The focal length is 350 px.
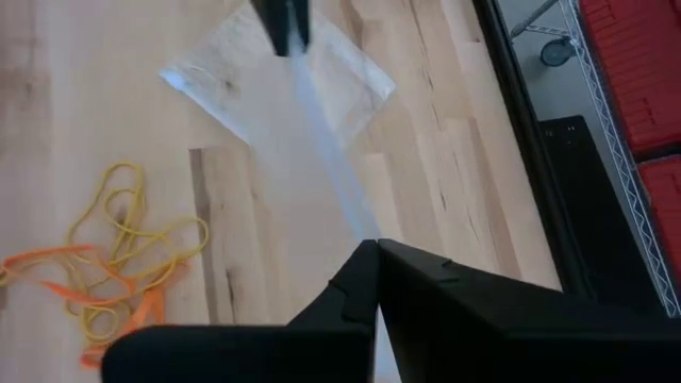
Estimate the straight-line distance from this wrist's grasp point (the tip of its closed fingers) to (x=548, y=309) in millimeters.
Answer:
63

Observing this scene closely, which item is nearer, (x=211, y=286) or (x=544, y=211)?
(x=211, y=286)

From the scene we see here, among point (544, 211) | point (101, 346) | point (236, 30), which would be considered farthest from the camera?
point (544, 211)

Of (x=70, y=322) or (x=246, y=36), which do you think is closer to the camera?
(x=70, y=322)

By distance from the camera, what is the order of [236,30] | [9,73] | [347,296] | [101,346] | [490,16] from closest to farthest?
[347,296] → [101,346] → [9,73] → [236,30] → [490,16]

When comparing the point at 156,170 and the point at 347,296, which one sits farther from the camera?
the point at 156,170

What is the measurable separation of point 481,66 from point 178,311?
1.360 feet

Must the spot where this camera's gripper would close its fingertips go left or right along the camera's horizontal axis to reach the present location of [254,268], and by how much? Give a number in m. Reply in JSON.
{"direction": "left", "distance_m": 0.080}

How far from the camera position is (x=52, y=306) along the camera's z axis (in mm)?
224

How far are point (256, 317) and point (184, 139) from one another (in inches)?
6.03

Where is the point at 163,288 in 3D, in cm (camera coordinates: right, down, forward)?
(-12.9, 6.9, 24.7)

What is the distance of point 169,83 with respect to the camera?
0.939 feet

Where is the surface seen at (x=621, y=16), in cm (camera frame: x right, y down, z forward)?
(85.7, -54.4, 104.6)

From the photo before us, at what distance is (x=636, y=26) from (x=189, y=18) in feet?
4.23

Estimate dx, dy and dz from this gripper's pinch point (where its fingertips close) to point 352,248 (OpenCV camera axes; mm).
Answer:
(-1, 30, 196)

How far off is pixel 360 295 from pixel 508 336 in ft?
0.11

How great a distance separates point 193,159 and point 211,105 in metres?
0.05

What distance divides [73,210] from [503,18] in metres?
0.50

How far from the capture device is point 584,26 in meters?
1.13

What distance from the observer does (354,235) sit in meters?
0.31

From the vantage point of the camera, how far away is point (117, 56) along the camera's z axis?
0.28m

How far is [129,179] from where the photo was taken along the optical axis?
0.847 ft

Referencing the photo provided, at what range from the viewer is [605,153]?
3.473ft

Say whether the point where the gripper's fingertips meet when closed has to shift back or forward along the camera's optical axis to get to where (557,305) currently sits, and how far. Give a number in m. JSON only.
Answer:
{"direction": "back", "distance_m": 0.059}

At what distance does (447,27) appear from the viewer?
1.368 ft

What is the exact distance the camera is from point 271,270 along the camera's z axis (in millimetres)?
277

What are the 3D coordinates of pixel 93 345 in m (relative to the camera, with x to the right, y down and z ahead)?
(-0.164, 0.099, 0.224)
